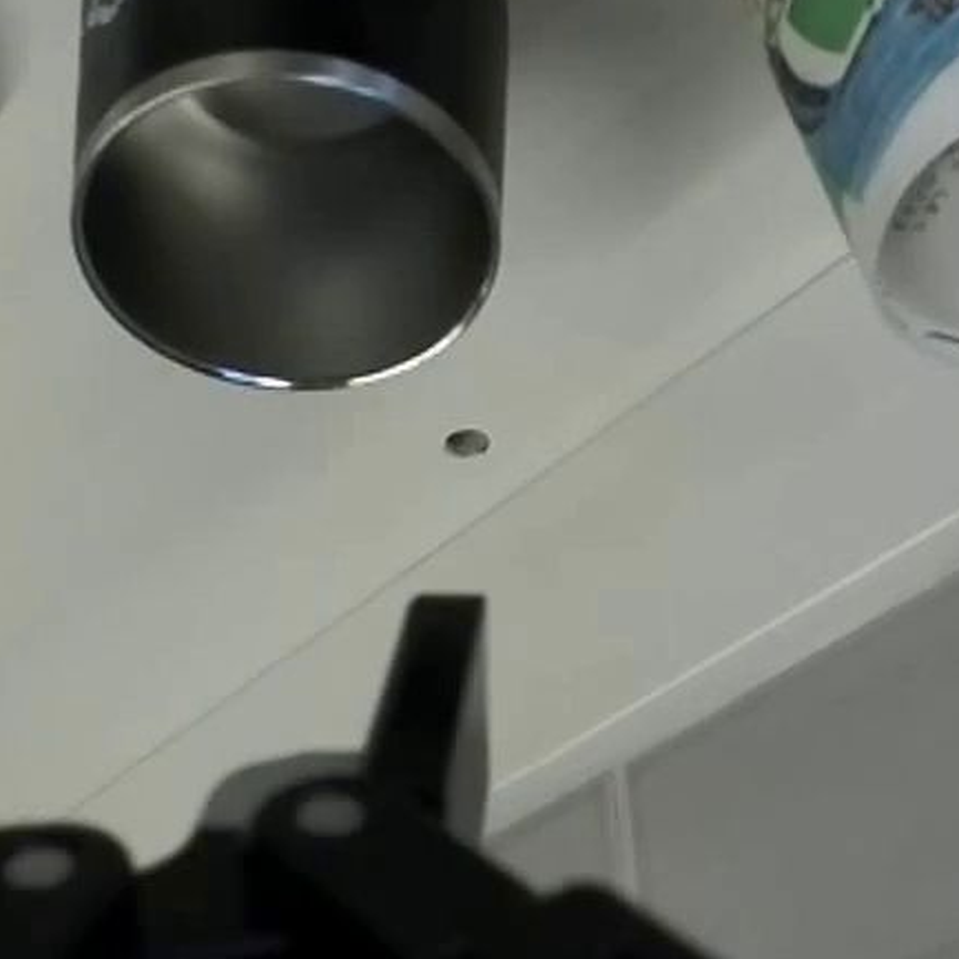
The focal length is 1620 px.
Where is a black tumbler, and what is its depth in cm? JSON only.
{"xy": [297, 3], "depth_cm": 29.5}
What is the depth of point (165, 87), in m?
0.287
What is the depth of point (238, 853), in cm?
11.4
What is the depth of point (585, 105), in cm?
42.9
